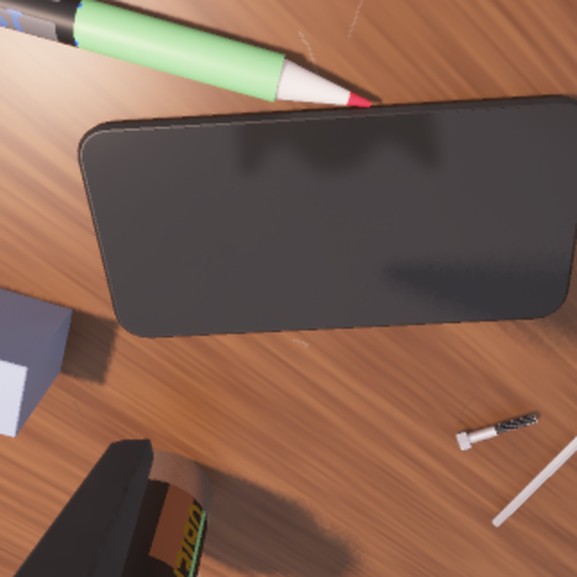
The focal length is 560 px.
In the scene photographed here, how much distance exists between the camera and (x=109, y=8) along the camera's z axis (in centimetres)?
14.6

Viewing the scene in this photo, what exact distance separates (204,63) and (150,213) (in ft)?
0.164

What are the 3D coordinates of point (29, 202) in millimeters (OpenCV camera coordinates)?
(-84, -28, 183)

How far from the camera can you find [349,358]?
20.7cm

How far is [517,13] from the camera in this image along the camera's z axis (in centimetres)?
15.0

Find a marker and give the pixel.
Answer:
(108, 31)

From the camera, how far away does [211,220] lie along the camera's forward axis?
0.175 m

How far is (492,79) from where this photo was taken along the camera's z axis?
15.9 centimetres

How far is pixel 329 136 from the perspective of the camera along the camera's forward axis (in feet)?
0.527

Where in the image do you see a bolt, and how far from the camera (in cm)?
(492, 431), 21.5 cm

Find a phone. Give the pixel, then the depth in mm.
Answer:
(338, 215), 172 mm

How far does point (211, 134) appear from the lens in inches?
6.38

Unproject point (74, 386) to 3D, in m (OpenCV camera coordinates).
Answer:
(-0.081, 0.037, 0.218)

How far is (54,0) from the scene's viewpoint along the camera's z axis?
0.144m
